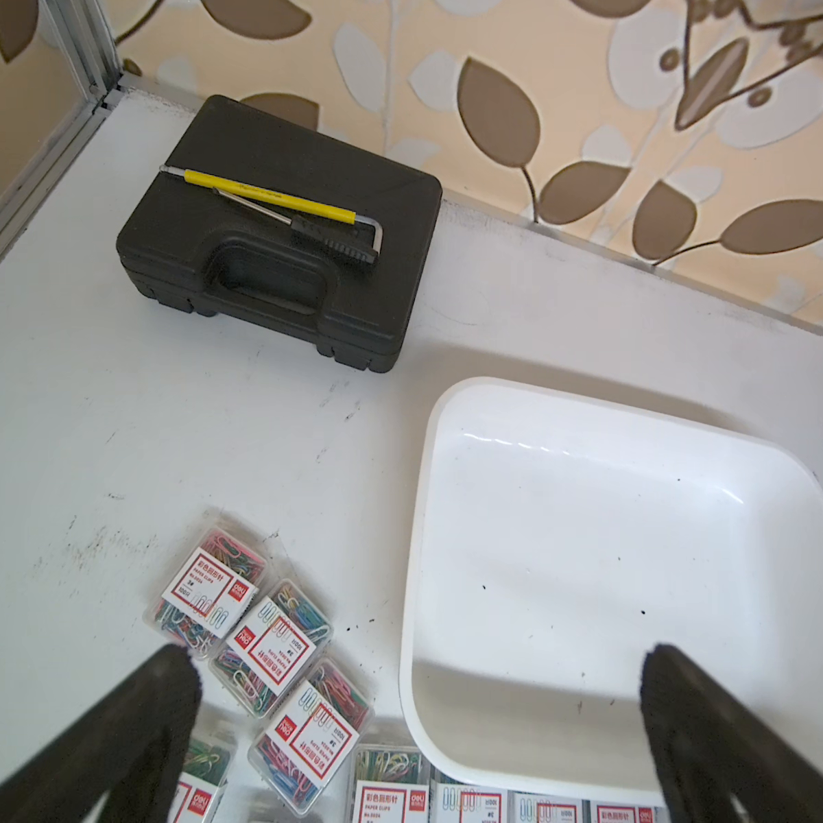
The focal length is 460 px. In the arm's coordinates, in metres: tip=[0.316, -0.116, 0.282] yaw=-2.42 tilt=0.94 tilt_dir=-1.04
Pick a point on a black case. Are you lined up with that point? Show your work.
Black case: pixel (277, 235)
Where the gripper would land if lowered vertically: (325, 652)
Gap right in the picture ≈ -0.069 m
Gap up in the picture ≈ 0.287 m
Picture right, in the arm's axes = (cos(yaw), sin(yaw)) = (cos(-2.42), sin(-2.42)) = (-0.751, -0.661)
Picture up, in the arm's axes = (-sin(yaw), cos(yaw)) = (0.661, -0.751)
Move = gap right × picture right + gap up × picture up = -0.069 × (-0.751, -0.661) + 0.287 × (0.661, -0.751) = (0.242, -0.170) m
Target = tip + move = (0.316, -0.116) + (0.242, -0.170) = (0.558, -0.286) m
Length of the move = √(0.242² + (-0.170)²) = 0.296 m
Lined up (within 0.02 m)? 0.296 ≥ 0.02, so no
